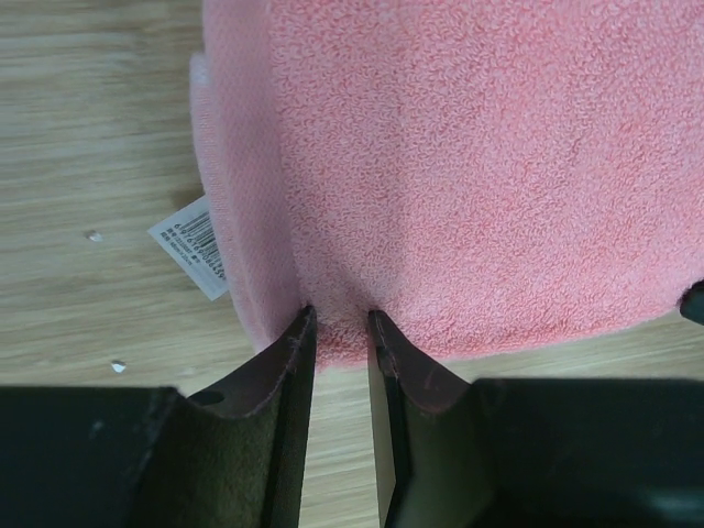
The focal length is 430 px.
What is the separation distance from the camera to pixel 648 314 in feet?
0.582

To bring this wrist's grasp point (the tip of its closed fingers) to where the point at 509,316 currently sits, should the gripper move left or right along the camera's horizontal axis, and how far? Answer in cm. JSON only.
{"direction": "right", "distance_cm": 6.2}

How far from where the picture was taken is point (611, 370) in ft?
0.698

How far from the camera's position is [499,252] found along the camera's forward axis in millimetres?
146

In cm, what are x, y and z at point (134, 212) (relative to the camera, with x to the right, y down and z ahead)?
(-6.4, -1.6, 12.5)

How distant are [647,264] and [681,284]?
0.023m

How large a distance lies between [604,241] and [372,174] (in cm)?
8.9

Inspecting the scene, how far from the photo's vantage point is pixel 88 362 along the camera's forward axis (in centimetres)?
15.2

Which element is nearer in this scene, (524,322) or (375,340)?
(375,340)

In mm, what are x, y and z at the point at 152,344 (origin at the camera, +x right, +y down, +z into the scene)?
(-71, 28, 153)

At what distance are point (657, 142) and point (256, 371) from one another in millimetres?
139

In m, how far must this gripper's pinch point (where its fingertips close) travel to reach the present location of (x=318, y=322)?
0.010

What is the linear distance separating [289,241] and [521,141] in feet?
0.252

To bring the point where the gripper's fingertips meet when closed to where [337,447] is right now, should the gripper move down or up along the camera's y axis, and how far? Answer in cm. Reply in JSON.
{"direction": "down", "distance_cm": 6.8}

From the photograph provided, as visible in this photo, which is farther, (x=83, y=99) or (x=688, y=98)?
(x=688, y=98)

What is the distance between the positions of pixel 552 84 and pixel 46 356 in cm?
18.4

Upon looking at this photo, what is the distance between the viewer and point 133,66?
10.5 cm

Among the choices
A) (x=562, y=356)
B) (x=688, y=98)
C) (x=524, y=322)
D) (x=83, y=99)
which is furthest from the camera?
(x=562, y=356)

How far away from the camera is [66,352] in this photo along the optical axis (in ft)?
0.485

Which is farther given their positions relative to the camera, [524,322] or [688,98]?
[524,322]

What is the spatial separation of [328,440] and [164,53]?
6.67 inches

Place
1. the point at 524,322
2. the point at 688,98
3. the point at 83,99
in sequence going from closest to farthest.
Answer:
the point at 83,99, the point at 688,98, the point at 524,322

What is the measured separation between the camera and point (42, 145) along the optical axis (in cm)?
11.1

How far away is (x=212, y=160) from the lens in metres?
0.119

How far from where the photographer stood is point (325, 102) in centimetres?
11.7

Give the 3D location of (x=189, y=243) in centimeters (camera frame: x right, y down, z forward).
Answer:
(-5.1, -0.7, 13.4)

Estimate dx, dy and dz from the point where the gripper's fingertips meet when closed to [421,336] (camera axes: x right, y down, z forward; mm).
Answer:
(29, 8, 12)
